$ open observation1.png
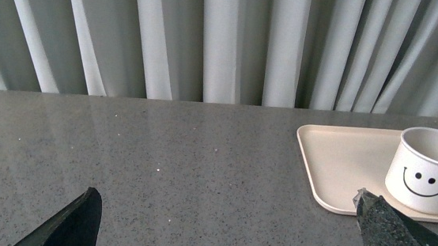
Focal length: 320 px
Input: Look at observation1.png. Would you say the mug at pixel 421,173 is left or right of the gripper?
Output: right
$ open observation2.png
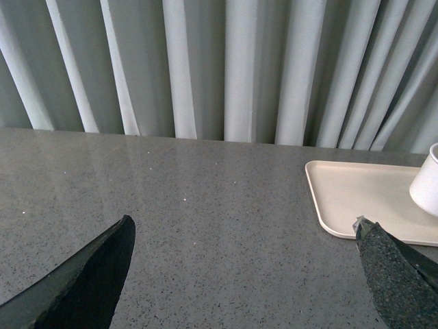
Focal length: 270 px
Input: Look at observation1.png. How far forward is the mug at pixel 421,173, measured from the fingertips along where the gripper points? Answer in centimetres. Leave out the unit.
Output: 23.9
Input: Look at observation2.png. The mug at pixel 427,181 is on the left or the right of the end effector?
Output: right
